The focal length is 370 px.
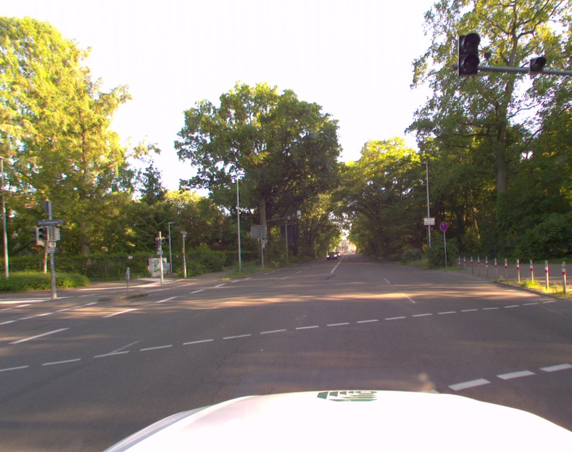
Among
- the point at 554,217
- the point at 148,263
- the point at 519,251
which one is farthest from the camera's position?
the point at 148,263

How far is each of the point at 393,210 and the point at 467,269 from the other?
19.0 m

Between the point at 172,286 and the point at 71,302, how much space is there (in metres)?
7.17

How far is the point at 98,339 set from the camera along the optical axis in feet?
27.8

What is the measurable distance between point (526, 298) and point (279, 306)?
291 inches

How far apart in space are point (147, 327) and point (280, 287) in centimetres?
863

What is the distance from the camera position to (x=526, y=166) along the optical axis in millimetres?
30098

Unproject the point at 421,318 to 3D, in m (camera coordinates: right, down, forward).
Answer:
(3.06, 2.05, 7.73)

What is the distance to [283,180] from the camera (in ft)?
129

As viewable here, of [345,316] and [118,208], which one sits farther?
[118,208]

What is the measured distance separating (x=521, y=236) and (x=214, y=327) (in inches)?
989

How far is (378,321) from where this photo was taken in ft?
25.1

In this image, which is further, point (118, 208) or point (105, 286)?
point (118, 208)

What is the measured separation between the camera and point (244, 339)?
6.96 meters

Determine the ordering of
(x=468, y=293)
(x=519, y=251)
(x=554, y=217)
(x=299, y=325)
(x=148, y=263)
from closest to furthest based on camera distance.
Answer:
(x=299, y=325)
(x=468, y=293)
(x=554, y=217)
(x=519, y=251)
(x=148, y=263)

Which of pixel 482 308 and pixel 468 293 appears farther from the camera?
pixel 468 293

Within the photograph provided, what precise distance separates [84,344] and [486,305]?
942 cm

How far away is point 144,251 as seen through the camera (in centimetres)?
3656

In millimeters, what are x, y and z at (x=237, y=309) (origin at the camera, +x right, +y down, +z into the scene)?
(-1332, 2451, 11052)

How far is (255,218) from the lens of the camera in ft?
148

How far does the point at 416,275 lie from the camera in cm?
1941

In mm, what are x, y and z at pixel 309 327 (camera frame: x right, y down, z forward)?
(539, 2083, 7483)

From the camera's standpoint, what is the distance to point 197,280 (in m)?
27.8
